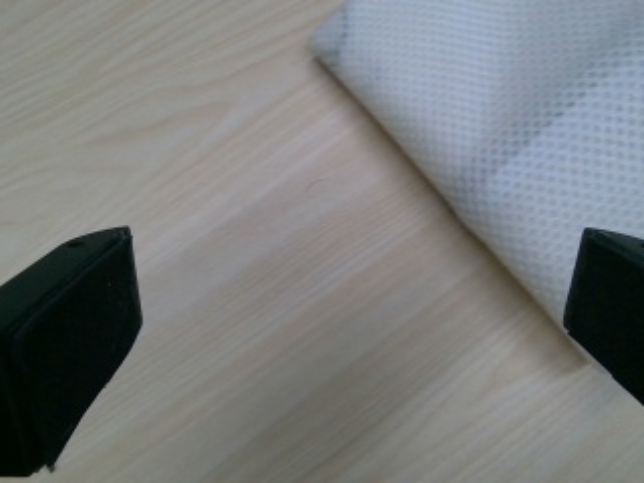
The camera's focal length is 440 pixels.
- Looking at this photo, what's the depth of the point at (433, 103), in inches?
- roughly 7.7 inches
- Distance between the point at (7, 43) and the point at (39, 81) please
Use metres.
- roughly 0.032 metres
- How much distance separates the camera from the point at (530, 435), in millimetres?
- roughly 165 millimetres
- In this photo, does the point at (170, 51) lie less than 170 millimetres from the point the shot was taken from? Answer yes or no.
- no
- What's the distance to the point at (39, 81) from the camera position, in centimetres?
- roughly 21.4 centimetres
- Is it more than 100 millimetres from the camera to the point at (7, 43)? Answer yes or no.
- yes
